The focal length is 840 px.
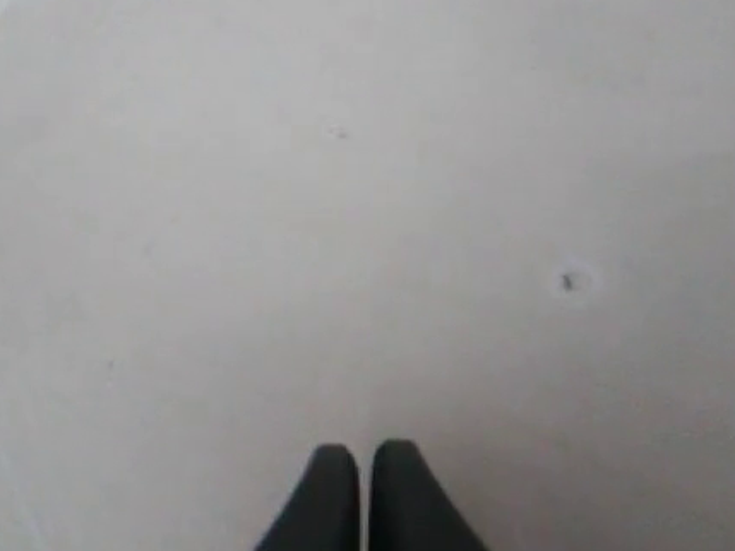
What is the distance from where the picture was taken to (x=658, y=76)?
0.373ft

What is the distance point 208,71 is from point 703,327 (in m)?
0.089

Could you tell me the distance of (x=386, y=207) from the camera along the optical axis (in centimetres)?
13.1

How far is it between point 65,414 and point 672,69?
0.120 metres

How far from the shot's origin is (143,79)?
0.492 feet

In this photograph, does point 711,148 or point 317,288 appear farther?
point 317,288

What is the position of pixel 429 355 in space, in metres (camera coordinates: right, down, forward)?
(0.009, 0.012, 0.129)

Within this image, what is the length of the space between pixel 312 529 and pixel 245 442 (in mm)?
55

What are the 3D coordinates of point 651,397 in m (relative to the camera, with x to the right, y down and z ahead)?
(0.039, 0.017, 0.116)

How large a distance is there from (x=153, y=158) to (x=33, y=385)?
5.1cm

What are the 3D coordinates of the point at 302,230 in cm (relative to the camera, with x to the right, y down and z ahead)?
(-1.1, -0.7, 13.8)

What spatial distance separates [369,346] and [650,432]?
43 mm

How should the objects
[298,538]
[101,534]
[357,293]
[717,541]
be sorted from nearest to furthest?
[298,538] < [717,541] < [357,293] < [101,534]

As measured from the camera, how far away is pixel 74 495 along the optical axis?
159 mm

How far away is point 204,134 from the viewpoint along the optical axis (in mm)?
145

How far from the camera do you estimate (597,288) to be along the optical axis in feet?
0.389

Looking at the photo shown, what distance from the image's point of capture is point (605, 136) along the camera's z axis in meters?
0.117

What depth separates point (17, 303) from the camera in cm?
16.4

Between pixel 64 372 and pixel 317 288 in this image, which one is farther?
pixel 64 372

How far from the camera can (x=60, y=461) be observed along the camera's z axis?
0.160 meters

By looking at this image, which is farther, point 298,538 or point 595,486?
point 595,486

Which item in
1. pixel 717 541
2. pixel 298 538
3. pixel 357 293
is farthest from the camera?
pixel 357 293

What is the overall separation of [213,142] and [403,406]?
5.5 cm
